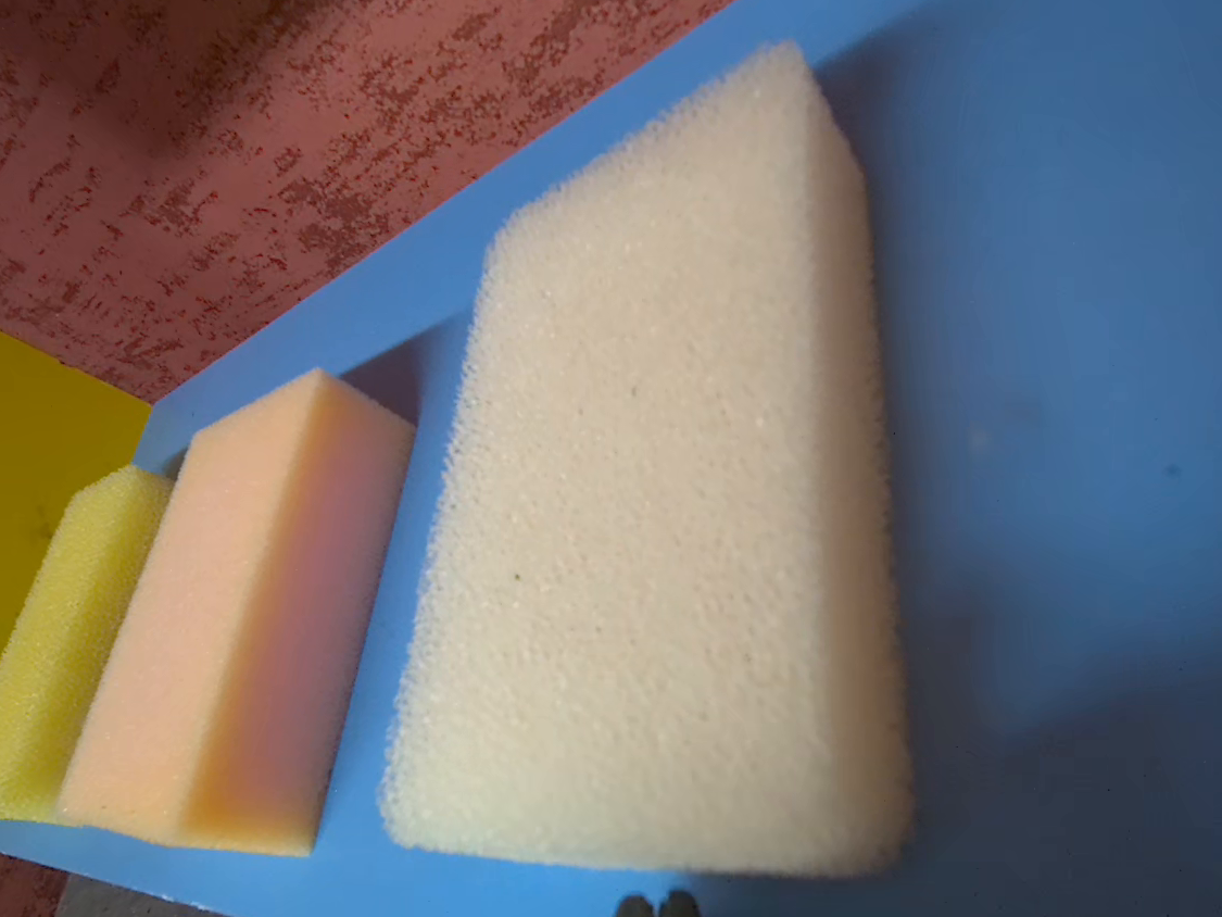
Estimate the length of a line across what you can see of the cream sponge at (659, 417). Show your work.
Physical size ≈ 11.3 cm
Endpoints: (645, 866), (670, 114)
Size in pixels = √((670 − 645)² + (866 − 114)²) = 752 px
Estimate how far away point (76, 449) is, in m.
0.35
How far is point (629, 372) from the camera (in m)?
0.11
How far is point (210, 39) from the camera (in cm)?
32.3
